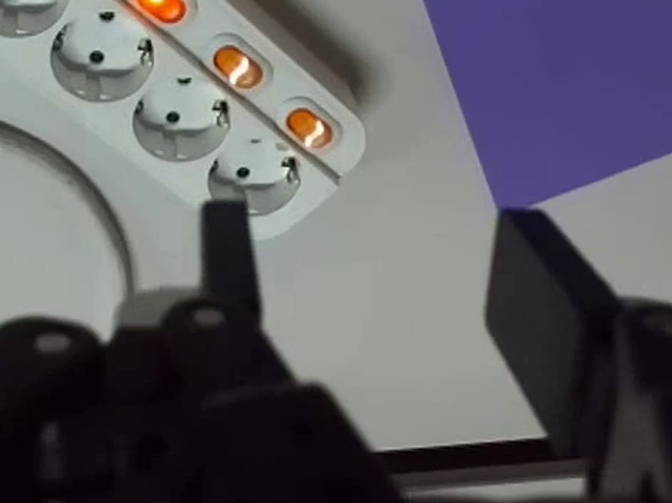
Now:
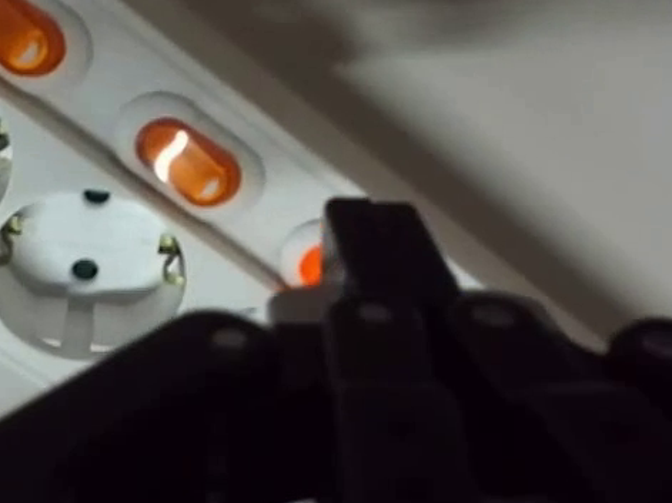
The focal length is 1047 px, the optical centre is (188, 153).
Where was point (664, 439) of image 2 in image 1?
on the gripper
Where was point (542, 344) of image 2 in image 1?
on the gripper
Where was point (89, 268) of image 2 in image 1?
out of view
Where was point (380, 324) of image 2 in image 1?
on the gripper
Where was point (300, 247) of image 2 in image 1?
out of view
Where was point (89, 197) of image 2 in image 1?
out of view
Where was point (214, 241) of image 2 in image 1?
out of view
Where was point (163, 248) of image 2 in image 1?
out of view
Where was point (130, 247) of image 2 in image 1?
out of view
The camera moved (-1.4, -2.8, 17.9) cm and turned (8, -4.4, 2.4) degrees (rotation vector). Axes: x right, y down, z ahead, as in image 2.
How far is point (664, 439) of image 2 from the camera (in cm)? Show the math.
In image 1: it moves with the camera, so can't triangulate
Estimated depth ≈ 9.7 cm
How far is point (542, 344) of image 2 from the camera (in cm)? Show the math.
In image 1: it moves with the camera, so can't triangulate
Estimated depth ≈ 12.2 cm
